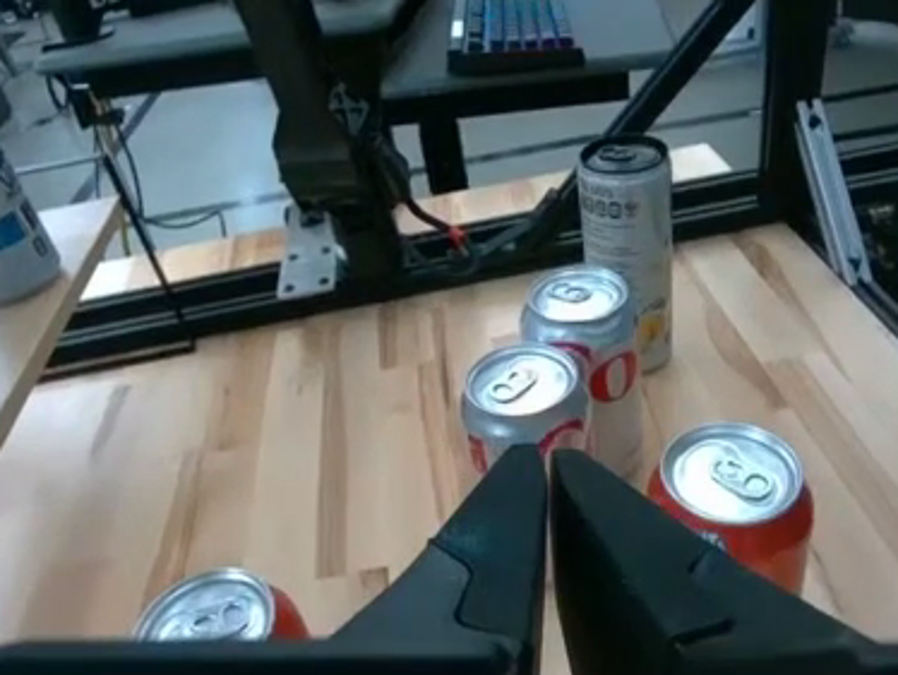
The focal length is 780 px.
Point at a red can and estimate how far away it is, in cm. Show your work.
Position in the image: (219, 604)
Opposite edges: (152, 604), (294, 604)
Span in the image = 294 − 152 = 142 px
Real span ≈ 5.4 cm
Depth = focal length × real span / span in the image = 780 × 5.4 / 142 = 29.7 cm
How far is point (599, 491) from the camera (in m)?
0.089
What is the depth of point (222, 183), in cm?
293.0
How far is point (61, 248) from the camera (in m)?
0.504
